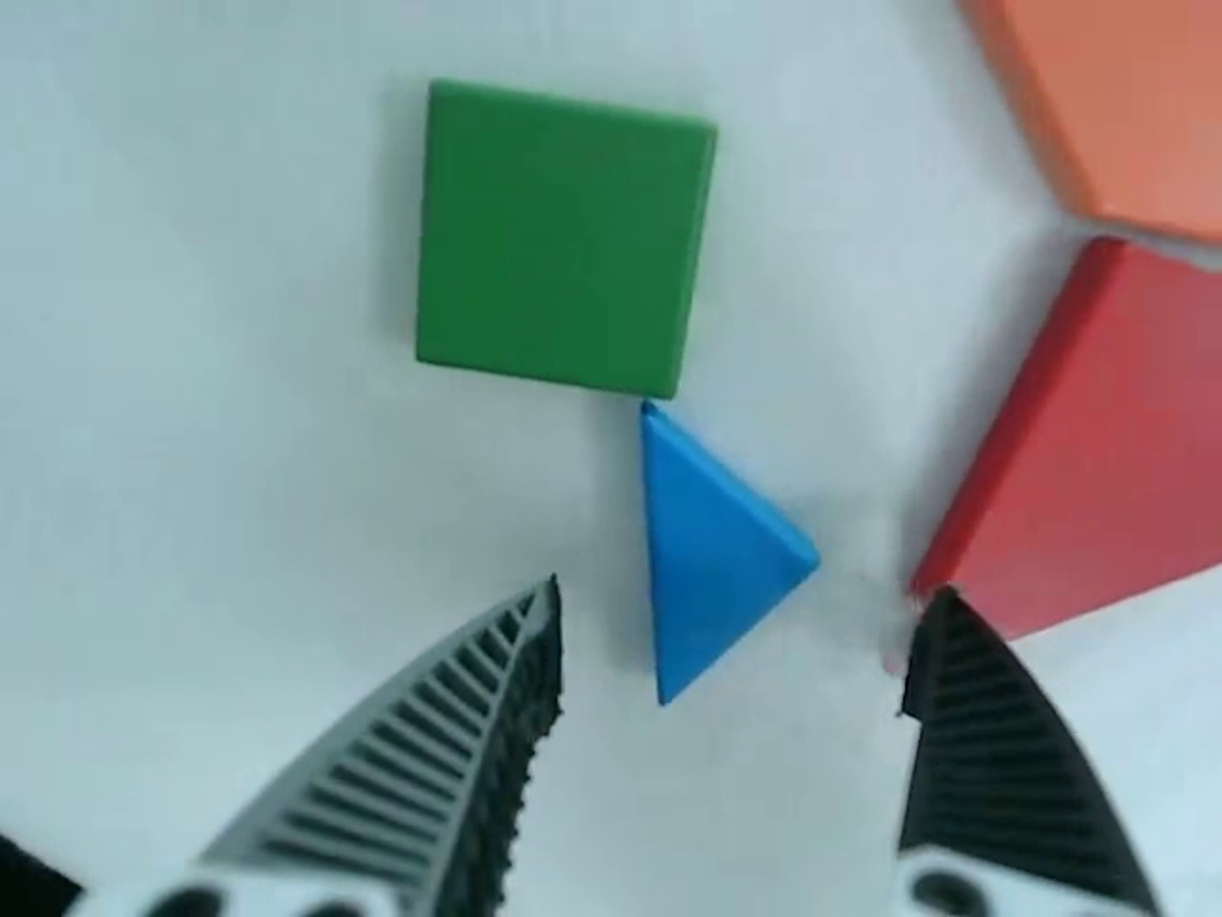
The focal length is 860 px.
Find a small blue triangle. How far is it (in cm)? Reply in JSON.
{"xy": [713, 551], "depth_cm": 12.6}
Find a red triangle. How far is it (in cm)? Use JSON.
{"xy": [1096, 469], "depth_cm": 11.6}
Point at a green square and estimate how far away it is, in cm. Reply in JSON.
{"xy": [566, 239], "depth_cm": 10.8}
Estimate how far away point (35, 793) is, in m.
0.15
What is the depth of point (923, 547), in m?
0.13
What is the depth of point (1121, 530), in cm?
11.9
